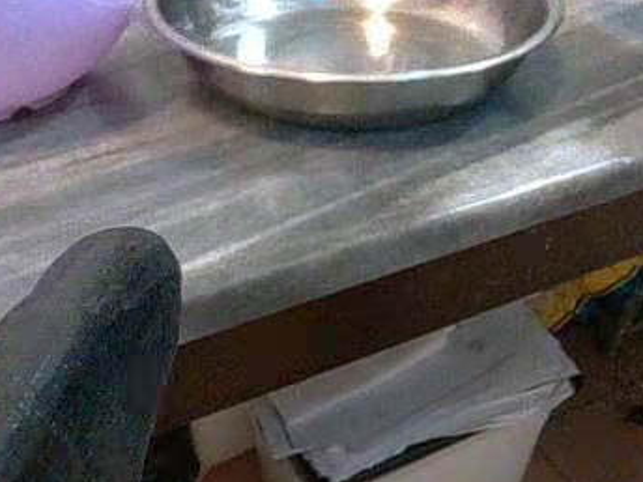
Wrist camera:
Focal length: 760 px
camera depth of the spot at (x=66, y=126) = 26.9 centimetres
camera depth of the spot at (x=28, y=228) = 22.3 centimetres
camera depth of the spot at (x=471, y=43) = 31.2 centimetres
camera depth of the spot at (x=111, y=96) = 28.4 centimetres
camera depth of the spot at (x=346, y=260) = 21.5 centimetres
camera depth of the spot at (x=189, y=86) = 29.0 centimetres
